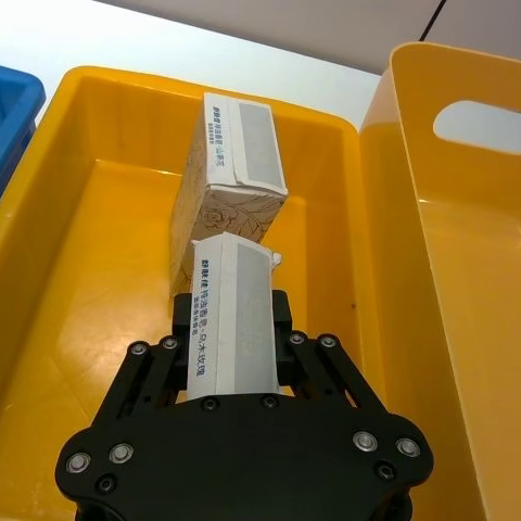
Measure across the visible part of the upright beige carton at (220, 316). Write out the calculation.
True span ≈ 2.9 cm
Endpoints: (190, 316), (272, 316)
Apparent span = 272 − 190 = 82 px
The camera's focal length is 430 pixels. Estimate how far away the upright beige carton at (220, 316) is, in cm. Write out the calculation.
Distance = focal length × true span ÷ apparent span = 430 × 2.9 ÷ 82 = 15.2 cm
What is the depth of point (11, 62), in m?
0.34
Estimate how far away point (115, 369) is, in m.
0.23
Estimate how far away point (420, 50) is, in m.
0.24
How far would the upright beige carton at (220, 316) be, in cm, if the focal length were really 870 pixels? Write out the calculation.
Distance = focal length × true span ÷ apparent span = 870 × 2.9 ÷ 82 = 30.8 cm
